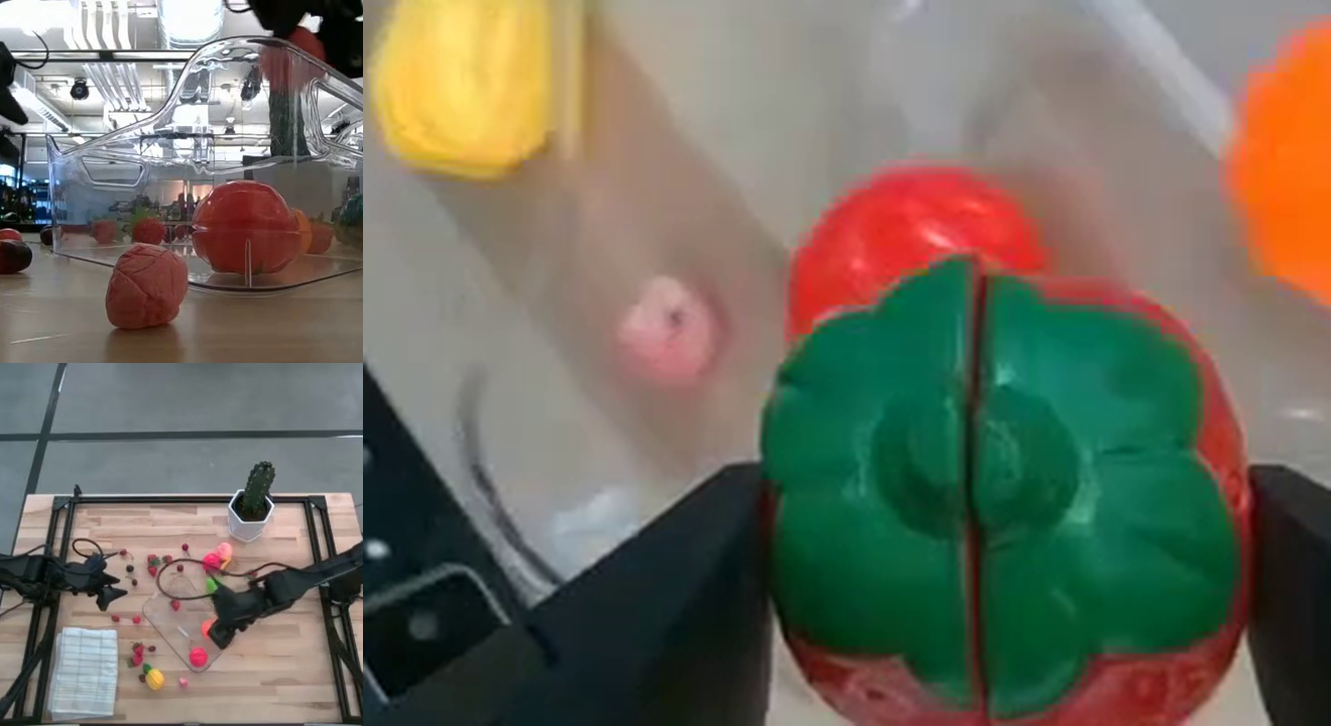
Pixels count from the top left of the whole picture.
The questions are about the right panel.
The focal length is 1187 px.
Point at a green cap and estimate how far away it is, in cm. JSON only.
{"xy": [992, 510], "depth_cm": 9.1}
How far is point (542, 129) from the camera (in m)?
0.294
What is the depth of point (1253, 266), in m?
0.240
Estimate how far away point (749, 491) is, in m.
0.098
